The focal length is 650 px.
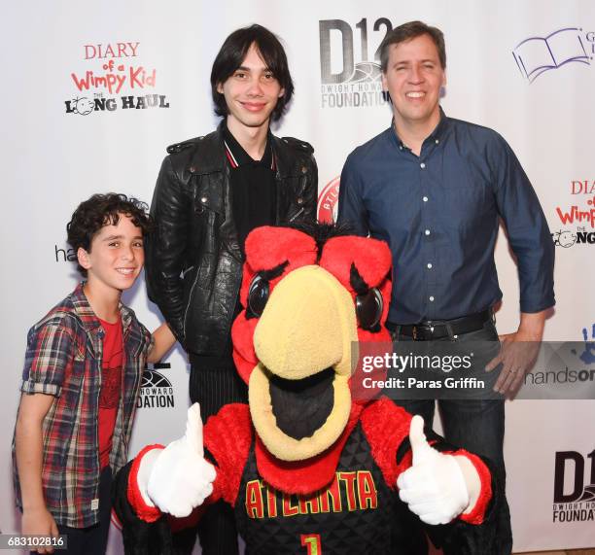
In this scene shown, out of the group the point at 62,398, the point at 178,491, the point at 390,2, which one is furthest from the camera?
the point at 390,2

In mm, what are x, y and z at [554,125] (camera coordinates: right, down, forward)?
(939, -554, 2391)

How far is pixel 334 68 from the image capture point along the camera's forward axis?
235 centimetres

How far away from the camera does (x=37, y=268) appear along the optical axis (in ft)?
8.20

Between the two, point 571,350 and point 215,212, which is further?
point 571,350

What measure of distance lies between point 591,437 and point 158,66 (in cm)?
217

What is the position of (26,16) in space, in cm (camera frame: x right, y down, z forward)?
(-97, -93, 233)

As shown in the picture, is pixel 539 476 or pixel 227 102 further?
pixel 539 476

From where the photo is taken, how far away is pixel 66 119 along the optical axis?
239 centimetres

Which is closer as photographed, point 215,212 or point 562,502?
point 215,212

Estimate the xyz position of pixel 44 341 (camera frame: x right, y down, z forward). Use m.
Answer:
(-0.66, 0.17, 1.70)

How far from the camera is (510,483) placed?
2.62 m

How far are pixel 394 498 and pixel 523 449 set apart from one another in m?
1.31

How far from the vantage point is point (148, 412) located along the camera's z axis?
8.48ft

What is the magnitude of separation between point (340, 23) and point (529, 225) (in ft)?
3.24

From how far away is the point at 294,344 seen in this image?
1104 mm

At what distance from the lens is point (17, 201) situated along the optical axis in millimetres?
2443

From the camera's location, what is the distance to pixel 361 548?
4.65ft

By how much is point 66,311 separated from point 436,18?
1.61m

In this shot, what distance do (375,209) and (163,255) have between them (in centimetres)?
66

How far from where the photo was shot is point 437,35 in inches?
79.0

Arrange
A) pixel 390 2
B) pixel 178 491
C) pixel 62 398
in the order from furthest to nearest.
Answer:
pixel 390 2 > pixel 62 398 > pixel 178 491

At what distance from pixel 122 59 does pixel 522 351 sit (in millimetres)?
1707
